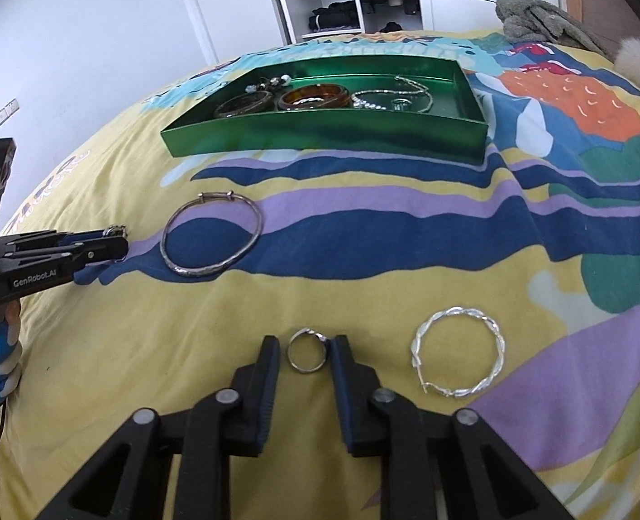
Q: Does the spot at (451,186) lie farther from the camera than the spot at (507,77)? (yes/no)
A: No.
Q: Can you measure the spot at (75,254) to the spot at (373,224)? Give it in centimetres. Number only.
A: 20.6
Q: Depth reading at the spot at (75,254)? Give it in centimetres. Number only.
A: 14.3
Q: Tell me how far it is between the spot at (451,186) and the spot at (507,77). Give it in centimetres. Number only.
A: 32.7
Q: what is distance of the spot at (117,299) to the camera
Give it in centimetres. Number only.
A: 14.7
